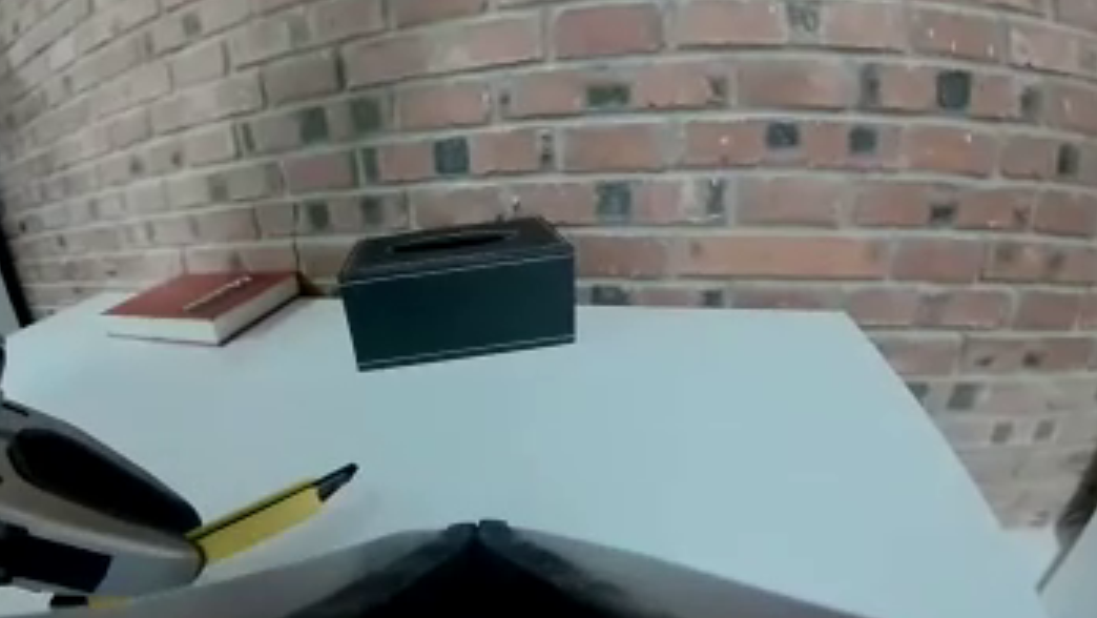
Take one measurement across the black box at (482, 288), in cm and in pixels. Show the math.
Actual size ≈ 19.8 cm
Edge pixels: (343, 307), (574, 276)
Size in the image = √((574 - 343)² + (307 - 276)²) = 233 px
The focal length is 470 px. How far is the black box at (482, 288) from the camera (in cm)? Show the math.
Distance from the camera = focal length × actual size / size in the image = 470 × 19.8 / 233 = 39.9 cm
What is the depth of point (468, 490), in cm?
27.2
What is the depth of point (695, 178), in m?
0.449
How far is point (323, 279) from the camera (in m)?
0.623
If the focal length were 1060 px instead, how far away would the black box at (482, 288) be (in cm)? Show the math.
Distance from the camera = focal length × actual size / size in the image = 1060 × 19.8 / 233 = 90.1 cm
